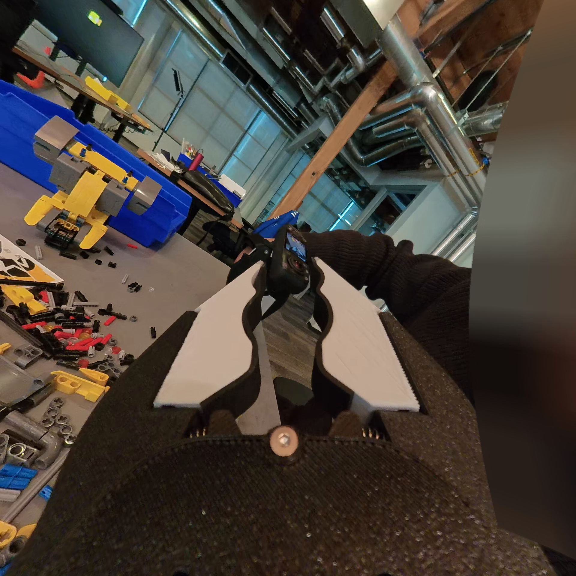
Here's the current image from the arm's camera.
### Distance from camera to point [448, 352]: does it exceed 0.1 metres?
yes

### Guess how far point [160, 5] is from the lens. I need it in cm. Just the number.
472.1

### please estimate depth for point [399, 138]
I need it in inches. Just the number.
126.1

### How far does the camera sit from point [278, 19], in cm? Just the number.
329.2

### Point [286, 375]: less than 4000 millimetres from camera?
yes

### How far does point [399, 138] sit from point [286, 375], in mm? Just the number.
3320

